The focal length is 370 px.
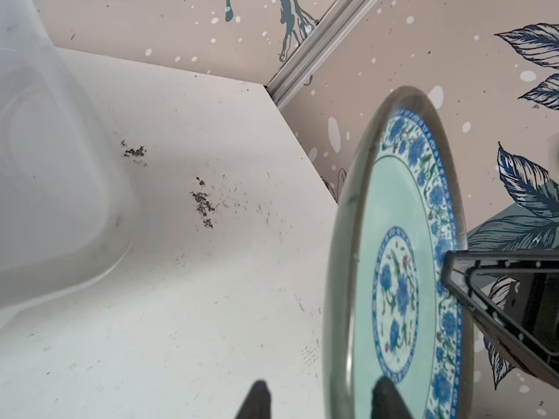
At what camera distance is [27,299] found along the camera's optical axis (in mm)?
153

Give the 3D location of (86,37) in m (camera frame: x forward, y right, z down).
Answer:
(0.462, -0.230, -0.196)

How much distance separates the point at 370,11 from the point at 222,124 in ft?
1.097

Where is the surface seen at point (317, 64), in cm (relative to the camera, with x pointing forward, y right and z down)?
(70.9, 7.7, -26.9)

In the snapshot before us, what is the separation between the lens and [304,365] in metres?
0.416

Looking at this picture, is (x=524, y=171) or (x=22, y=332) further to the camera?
(x=524, y=171)

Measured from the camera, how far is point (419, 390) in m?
0.173

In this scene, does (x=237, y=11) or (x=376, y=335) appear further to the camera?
(x=237, y=11)

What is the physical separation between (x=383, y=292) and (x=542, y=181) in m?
0.502

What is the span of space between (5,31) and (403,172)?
247 mm

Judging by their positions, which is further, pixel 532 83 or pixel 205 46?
pixel 205 46

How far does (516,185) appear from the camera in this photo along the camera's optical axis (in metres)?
0.524

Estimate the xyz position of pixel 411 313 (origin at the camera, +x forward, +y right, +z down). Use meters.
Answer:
(0.168, 0.062, 0.044)

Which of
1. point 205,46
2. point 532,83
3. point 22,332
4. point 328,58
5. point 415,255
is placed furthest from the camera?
point 328,58

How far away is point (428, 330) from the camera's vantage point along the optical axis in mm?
180

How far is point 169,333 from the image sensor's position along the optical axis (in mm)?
342

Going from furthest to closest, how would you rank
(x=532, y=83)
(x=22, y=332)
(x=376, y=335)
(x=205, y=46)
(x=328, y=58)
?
(x=328, y=58)
(x=205, y=46)
(x=532, y=83)
(x=22, y=332)
(x=376, y=335)

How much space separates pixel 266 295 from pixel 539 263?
302mm

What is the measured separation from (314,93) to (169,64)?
28.3 centimetres

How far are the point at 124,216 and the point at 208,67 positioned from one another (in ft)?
1.596

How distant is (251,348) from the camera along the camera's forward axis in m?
0.385

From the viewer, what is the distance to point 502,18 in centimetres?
49.9

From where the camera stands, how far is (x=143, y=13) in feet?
1.573
